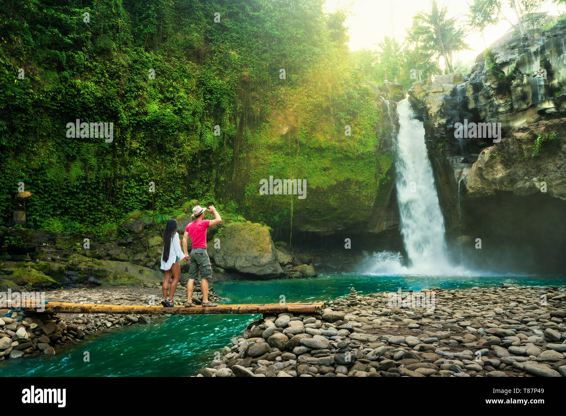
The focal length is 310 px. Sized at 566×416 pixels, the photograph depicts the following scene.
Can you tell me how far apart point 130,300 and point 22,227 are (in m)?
7.89

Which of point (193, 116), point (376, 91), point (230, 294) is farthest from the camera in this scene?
point (376, 91)

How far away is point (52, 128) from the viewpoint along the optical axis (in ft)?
50.5

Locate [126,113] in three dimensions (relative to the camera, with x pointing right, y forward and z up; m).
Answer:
(-8.73, 17.08, 5.29)

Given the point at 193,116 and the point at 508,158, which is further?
the point at 193,116

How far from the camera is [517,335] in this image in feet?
16.4

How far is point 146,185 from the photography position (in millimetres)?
17297

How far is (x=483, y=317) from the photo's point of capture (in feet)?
21.1

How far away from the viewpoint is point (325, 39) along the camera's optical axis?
21.9m

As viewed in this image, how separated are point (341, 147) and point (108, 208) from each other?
1447 centimetres

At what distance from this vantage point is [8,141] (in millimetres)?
14266

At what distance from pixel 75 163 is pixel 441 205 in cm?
2143

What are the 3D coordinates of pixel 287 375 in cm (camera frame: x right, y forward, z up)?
(6, 384, -210)

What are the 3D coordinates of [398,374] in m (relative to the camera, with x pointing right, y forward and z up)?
(1.38, 3.65, -1.99)

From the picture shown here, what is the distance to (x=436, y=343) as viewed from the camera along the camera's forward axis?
480 centimetres

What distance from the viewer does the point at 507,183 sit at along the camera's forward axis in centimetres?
1514

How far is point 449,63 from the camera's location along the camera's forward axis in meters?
36.5

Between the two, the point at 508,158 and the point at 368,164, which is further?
the point at 368,164

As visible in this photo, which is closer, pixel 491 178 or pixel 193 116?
pixel 491 178

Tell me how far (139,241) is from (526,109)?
20.7 m

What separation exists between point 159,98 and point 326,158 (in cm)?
1103

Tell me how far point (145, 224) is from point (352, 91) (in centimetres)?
1575

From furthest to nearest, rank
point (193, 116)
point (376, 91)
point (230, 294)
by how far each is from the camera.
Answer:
point (376, 91), point (193, 116), point (230, 294)
